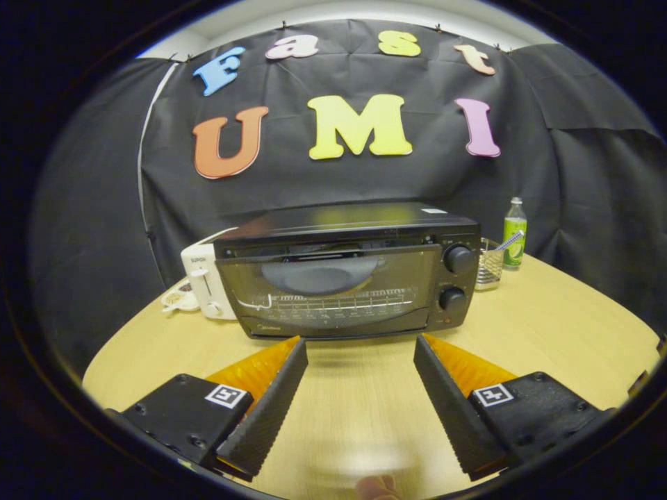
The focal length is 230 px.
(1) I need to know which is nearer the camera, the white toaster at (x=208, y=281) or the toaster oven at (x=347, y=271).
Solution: The toaster oven.
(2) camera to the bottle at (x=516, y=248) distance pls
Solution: 414 millimeters.
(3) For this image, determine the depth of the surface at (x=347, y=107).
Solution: 643 millimeters.
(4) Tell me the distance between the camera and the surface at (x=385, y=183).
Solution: 664 millimeters.
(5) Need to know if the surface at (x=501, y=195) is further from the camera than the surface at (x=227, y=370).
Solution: Yes.
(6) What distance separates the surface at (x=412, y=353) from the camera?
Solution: 240 millimeters.
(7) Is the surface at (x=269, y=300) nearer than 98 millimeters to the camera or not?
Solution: No.
